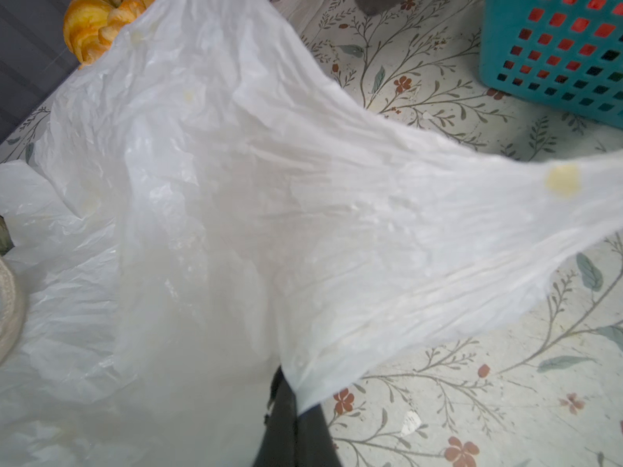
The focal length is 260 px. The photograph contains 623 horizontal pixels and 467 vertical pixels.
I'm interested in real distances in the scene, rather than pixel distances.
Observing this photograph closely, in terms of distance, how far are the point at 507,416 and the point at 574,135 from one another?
7.43 inches

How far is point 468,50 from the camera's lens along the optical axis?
24.0cm

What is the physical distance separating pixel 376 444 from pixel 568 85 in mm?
255

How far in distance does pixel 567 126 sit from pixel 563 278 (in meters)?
0.11

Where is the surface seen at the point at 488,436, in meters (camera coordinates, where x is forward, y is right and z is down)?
(0.166, 0.107, 0.116)

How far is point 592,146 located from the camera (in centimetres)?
19.9

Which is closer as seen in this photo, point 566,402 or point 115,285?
point 566,402

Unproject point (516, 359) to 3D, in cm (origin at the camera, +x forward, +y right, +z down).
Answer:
(17.4, 12.9, 7.5)

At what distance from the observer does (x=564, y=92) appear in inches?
7.49

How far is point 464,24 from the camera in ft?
0.81

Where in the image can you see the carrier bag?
(204,202)

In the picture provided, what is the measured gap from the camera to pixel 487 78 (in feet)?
0.70

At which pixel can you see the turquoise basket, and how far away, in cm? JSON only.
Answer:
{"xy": [568, 60], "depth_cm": 16.8}

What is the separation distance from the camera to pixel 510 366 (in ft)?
0.57

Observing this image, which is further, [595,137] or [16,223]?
[16,223]

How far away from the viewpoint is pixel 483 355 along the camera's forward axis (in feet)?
0.58

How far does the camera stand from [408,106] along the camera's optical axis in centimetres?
23.7

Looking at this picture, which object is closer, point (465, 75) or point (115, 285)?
point (115, 285)

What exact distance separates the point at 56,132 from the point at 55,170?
3.2 cm
